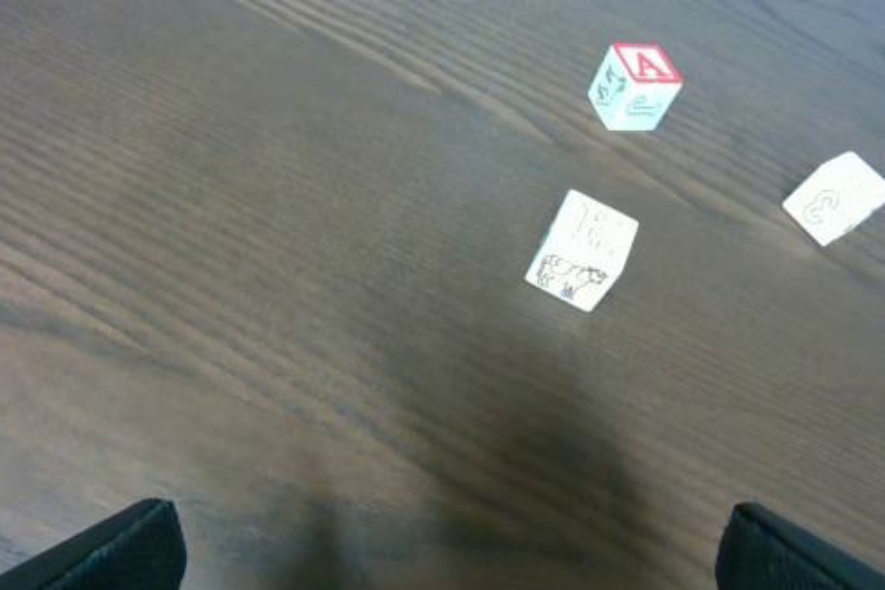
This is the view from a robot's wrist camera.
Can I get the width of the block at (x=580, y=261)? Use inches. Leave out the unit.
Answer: 1.2
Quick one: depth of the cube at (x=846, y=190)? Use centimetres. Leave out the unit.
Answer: 27.9
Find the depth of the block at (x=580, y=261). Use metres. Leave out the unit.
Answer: 0.219
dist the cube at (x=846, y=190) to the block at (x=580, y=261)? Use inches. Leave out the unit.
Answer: 6.3
